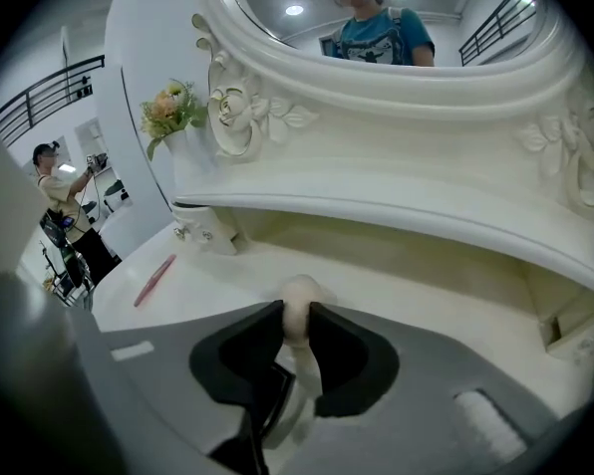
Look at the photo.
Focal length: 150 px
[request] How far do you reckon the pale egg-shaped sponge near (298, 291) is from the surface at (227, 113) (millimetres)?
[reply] 263 mm
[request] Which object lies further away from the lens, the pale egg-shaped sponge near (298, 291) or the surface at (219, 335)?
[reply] the pale egg-shaped sponge near (298, 291)
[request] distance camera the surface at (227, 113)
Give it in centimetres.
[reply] 17.7 cm
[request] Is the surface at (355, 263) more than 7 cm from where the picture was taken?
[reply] yes
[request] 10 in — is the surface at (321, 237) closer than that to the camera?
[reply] yes
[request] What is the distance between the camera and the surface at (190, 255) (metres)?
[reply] 0.215 m
